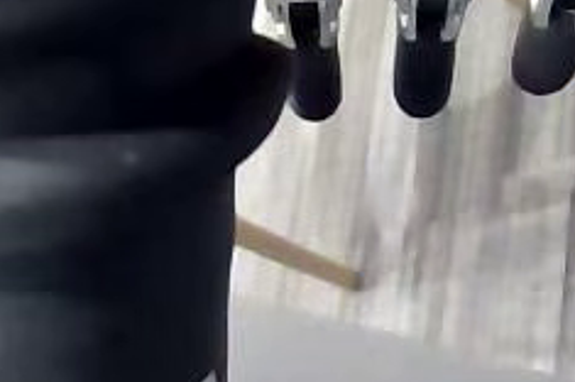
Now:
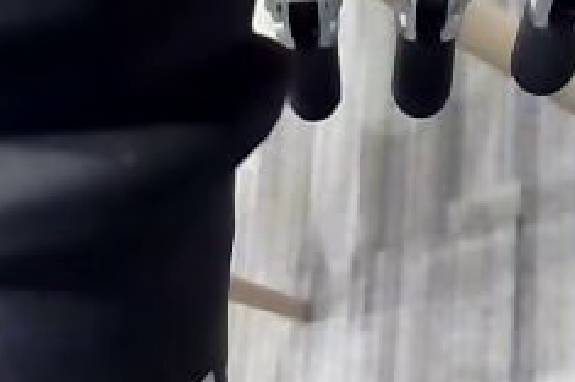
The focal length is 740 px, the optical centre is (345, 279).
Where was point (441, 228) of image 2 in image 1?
[495, 202]
